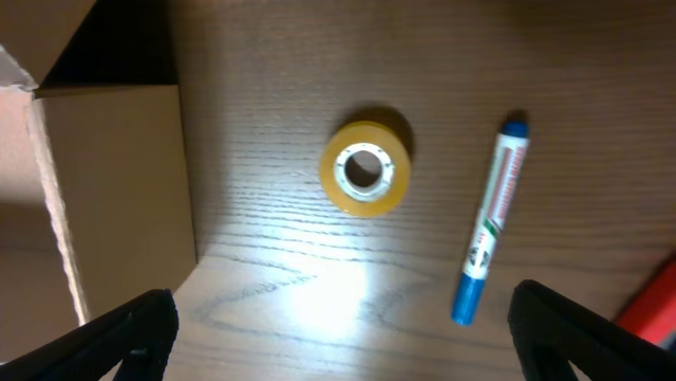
Which side of the yellow tape roll at (364, 201), left or right from the camera's view, is nearer to the blue marker at (512, 137) for a hand to reach in? Answer: right
To keep the yellow tape roll at (364, 201) from colliding with the blue marker at (512, 137), which sideways direction in the image should it not be moved, left or right? Answer: right
With y pointing up, when moving the mouse from the yellow tape roll at (364, 201) to the blue marker at (512, 137), is the vertical offset positive or negative? Answer: positive
